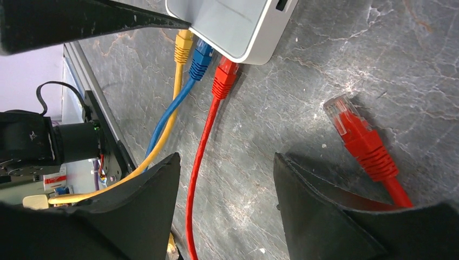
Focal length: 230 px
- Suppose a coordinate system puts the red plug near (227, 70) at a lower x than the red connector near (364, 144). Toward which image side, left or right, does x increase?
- right
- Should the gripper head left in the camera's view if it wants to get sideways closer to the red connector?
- no
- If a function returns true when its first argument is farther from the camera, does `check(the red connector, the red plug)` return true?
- no
